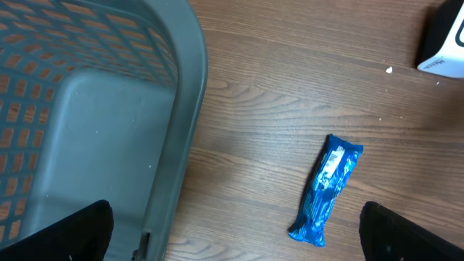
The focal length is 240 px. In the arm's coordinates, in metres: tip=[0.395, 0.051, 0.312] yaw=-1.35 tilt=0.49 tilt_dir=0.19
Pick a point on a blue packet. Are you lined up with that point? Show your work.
Blue packet: at (342, 153)
Spot straight below the gripper: (228, 157)
Error right in the picture ≈ 0.187 m
Error up in the picture ≈ 0.010 m
Picture right, in the arm's axes = (cos(yaw), sin(yaw)) = (cos(-1.35), sin(-1.35)) = (0.219, -0.976)
Picture up, in the arm's axes = (-sin(yaw), cos(yaw)) = (0.976, 0.219)
Move = error right * picture right + error up * picture up = 0.187 * (0.219, -0.976) + 0.010 * (0.976, 0.219) = (0.051, -0.180) m
New position = tip + move = (0.395, 0.051) + (0.051, -0.180) = (0.446, -0.129) m
Distance to move = sqrt(0.051^2 + (-0.180)^2) = 0.187 m
Lined up (within 0.02 m)? 0.187 >= 0.02, so no
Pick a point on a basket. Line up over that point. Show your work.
Basket: at (97, 53)
Spot straight below the gripper: (228, 157)
Error right in the picture ≈ -0.175 m
Error up in the picture ≈ 0.142 m
Picture right, in the arm's axes = (cos(yaw), sin(yaw)) = (cos(-1.35), sin(-1.35)) = (0.219, -0.976)
Picture up, in the arm's axes = (-sin(yaw), cos(yaw)) = (0.976, 0.219)
Move = error right * picture right + error up * picture up = -0.175 * (0.219, -0.976) + 0.142 * (0.976, 0.219) = (0.100, 0.202) m
New position = tip + move = (0.395, 0.051) + (0.100, 0.202) = (0.495, 0.253) m
Distance to move = sqrt(0.100^2 + 0.202^2) = 0.225 m
Lined up already (within 0.02 m)? 0.225 >= 0.02, so no
